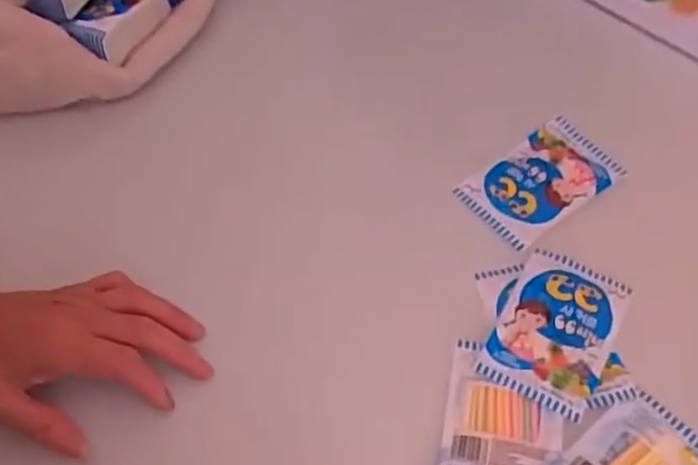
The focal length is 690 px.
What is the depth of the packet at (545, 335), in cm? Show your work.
Endpoints: (578, 263), (519, 392)
Physical span ≈ 8.7 cm
Apparent span = √((578 - 519)² + (392 - 263)²) = 142 px
Depth = focal length × physical span / apparent span = 690 × 8.7 / 142 = 42.3 cm
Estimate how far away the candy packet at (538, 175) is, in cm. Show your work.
Endpoints: (484, 223), (592, 143)
Physical span ≈ 9.3 cm
Apparent span = √((592 - 484)² + (223 - 143)²) = 134 px
Depth = focal length × physical span / apparent span = 690 × 9.3 / 134 = 47.9 cm
